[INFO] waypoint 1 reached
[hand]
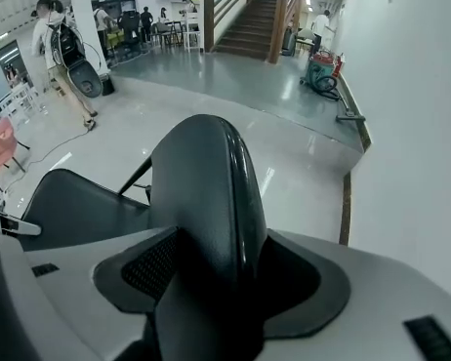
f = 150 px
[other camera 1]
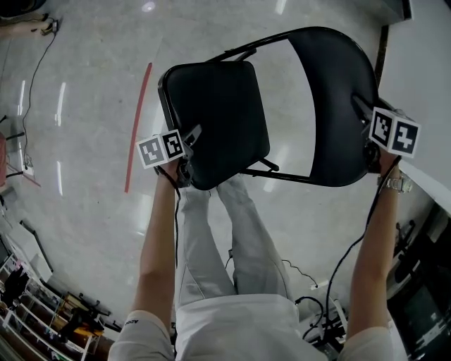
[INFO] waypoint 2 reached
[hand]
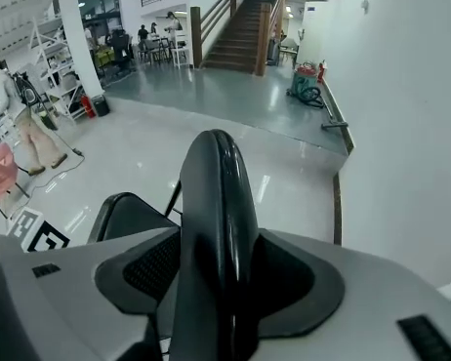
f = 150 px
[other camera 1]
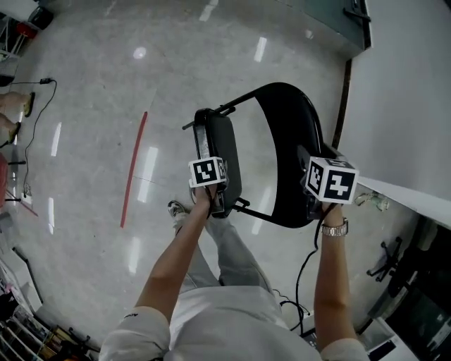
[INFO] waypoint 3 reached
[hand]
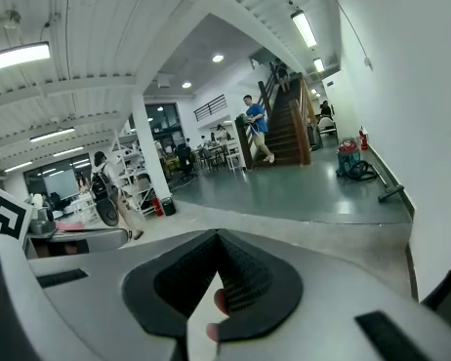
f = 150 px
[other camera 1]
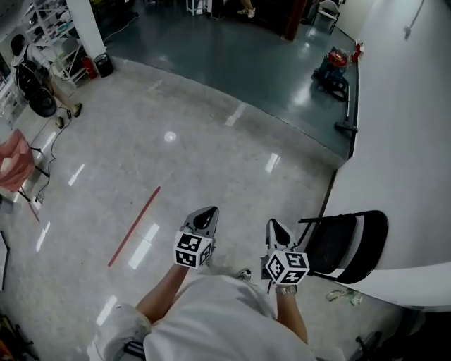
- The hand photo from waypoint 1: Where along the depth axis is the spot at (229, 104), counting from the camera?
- 1.14 m
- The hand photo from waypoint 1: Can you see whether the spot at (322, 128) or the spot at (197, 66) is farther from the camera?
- the spot at (197, 66)
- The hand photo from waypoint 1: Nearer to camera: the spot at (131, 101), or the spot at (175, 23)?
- the spot at (131, 101)
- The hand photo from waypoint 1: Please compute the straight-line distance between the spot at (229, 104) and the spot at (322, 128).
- 0.78 m
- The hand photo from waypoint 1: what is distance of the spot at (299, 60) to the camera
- 2.47 m
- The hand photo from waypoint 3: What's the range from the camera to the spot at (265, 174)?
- 2.95 m
